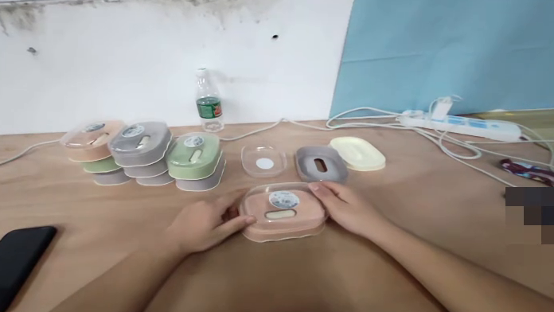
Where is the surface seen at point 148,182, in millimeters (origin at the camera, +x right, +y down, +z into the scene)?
(-274, 75, 514)

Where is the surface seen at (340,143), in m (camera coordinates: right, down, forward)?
(0.146, -0.042, 0.627)

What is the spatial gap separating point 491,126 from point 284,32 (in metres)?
0.592

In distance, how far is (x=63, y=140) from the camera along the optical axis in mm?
431

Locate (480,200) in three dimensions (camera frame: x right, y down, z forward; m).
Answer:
(0.335, 0.094, 0.502)

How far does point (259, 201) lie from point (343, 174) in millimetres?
197

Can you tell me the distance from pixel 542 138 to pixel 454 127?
0.178 metres

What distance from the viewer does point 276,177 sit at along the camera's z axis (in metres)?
0.534

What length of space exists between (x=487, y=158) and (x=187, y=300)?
2.120 feet

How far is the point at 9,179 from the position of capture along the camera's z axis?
0.489 m

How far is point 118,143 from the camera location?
1.401 ft

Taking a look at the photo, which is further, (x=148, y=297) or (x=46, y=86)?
(x=46, y=86)

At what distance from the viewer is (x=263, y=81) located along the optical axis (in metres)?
0.648

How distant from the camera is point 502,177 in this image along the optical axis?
55.0 centimetres

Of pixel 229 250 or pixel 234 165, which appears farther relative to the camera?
pixel 234 165

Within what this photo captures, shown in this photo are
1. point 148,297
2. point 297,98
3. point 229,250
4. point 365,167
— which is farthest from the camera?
point 297,98

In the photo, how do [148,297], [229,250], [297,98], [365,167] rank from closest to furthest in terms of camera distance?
1. [148,297]
2. [229,250]
3. [365,167]
4. [297,98]

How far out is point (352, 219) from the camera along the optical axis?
372 mm

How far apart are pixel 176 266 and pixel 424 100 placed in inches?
31.76

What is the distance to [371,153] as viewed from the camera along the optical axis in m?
0.593

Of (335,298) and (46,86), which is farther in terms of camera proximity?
(46,86)

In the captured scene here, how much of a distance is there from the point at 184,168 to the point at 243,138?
212mm

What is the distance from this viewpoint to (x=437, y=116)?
2.359 ft
